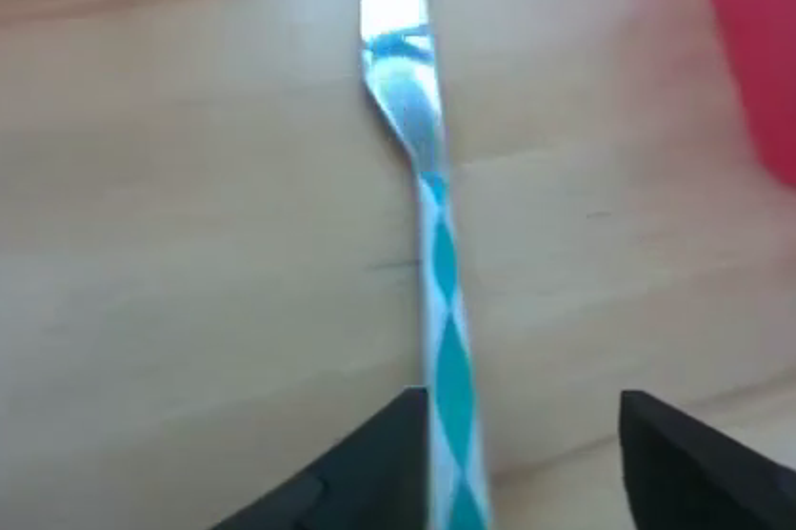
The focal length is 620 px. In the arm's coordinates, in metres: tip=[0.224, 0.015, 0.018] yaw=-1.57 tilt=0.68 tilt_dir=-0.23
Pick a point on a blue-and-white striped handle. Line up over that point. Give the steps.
Blue-and-white striped handle: pixel (448, 347)
Spot straight below the gripper: (489, 433)
Offset right in the picture ≈ -0.010 m
Offset up in the picture ≈ 0.019 m
Picture right, in the arm's axes = (cos(yaw), sin(yaw)) = (cos(-1.57), sin(-1.57)) = (0.001, -1.000)
Picture up, in the arm's axes = (-sin(yaw), cos(yaw)) = (1.000, 0.001)
Move = offset right · picture right + offset up · picture up = -0.010 · (0.001, -1.000) + 0.019 · (1.000, 0.001) = (0.019, 0.010) m
Goal = tip + move = (0.224, 0.015) + (0.019, 0.010) = (0.243, 0.025) m
Length of the move = √(0.019² + 0.010²) = 0.021 m
Lined up before the move (within 0.02 m)? 0.021 ≥ 0.02, so no
